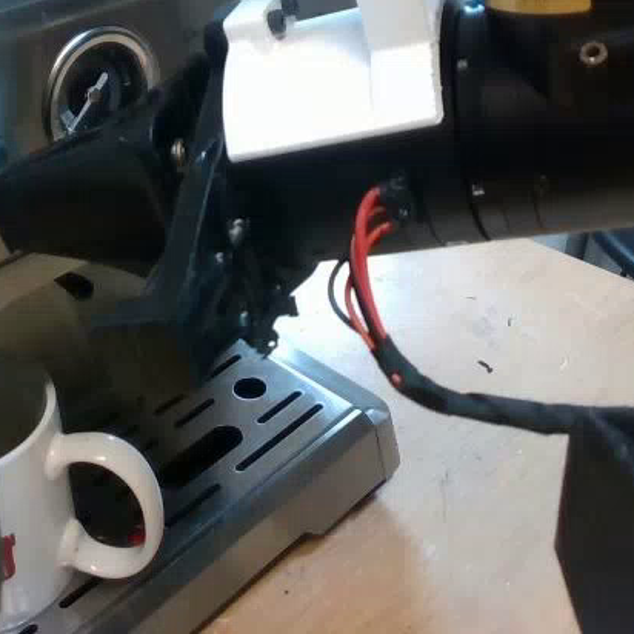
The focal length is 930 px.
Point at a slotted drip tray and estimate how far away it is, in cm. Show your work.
Location: (263, 456)
Opposite edges: (116, 406), (247, 581)
Apparent size = sqrt((247 - 116)^2 + (581 - 406)^2) = 219 px
Real size: about 11.8 cm
Distance = focal length * real size / apparent size = 930 * 11.8 / 219 = 50.1 cm
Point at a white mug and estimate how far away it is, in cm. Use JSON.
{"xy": [11, 417], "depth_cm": 36.9}
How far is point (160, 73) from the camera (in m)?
0.313
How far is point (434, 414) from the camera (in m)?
0.588
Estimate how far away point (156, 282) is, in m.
0.198
